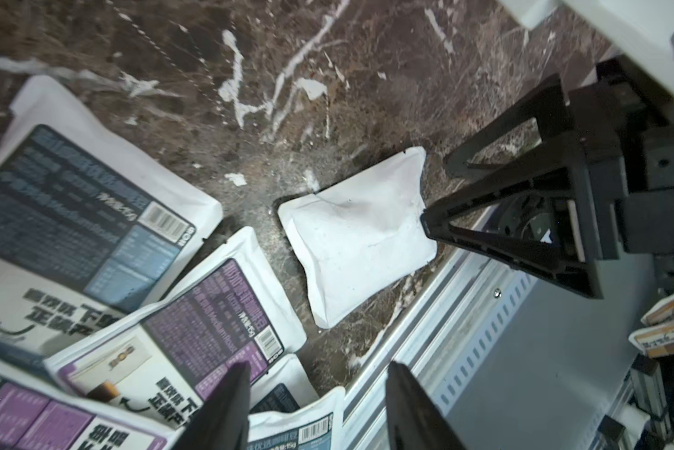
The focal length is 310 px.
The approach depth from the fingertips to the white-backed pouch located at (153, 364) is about 0.046 meters.
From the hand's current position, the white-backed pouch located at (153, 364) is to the left.
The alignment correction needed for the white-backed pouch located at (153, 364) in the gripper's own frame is 0.086 meters to the left and 0.053 meters down.
